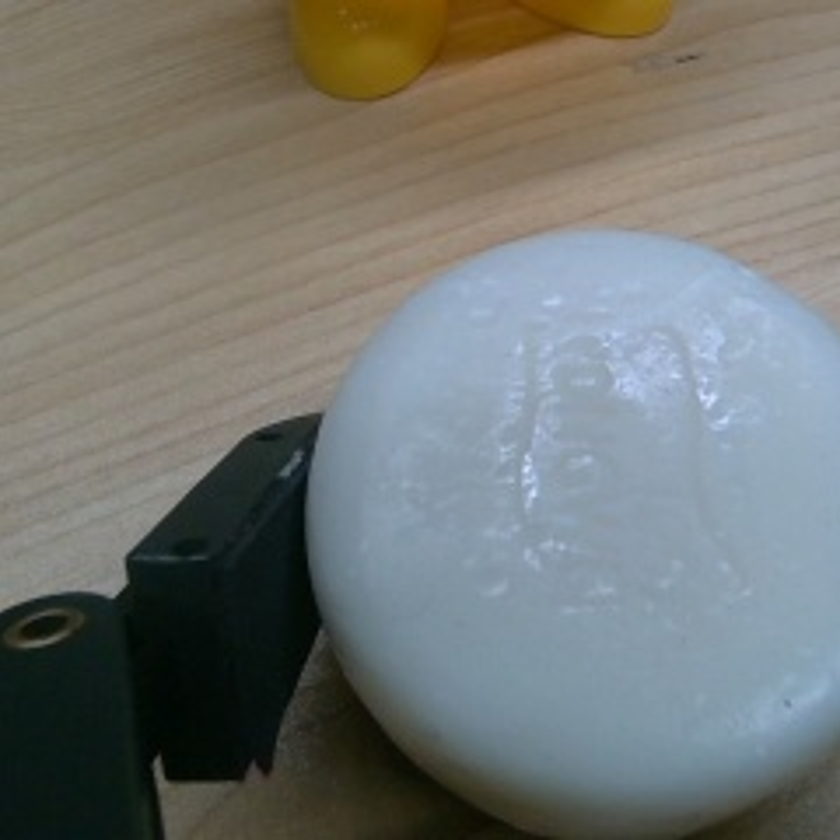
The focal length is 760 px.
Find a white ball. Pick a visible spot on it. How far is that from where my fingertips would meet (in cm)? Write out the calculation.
Where the fingertips would meet: pixel (583, 471), depth ≈ 11.4 cm
White ball: pixel (617, 533), depth ≈ 7.0 cm
Ahead = object depth − fingertip depth = 7.0 − 11.4 = -4.4 cm
Right of the fingertips ≈ 0.0 cm
Down from the fingertips ≈ 0.3 cm
Straight-line distance = √(ahead² + right² + down²) = √((-4.4)² + 0.0² + 0.3²) = 4.4 cm
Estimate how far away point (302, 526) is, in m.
0.08
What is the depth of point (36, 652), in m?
0.06
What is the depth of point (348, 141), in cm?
15.3
